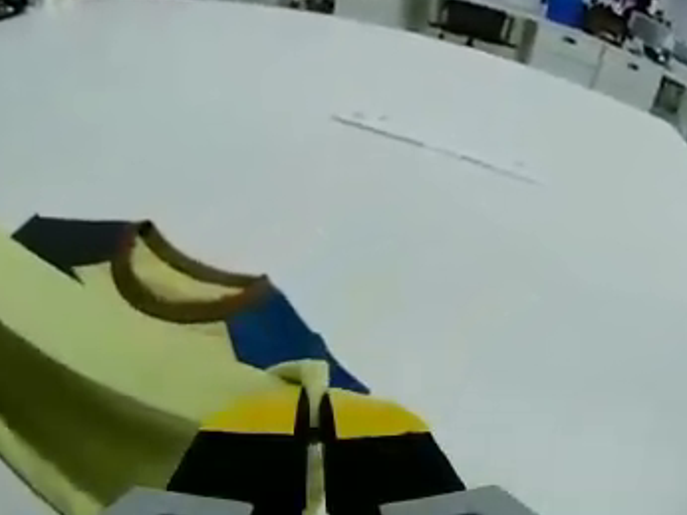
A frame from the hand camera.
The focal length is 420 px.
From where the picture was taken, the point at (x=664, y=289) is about 14.4 inches away.
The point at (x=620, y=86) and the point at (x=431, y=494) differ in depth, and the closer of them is the point at (x=431, y=494).
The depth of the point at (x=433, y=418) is 10.0 inches.
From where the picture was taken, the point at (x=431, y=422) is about 9.9 inches away.
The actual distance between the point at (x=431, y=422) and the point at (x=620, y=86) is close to 92.8 inches.
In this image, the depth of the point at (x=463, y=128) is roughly 22.4 inches.
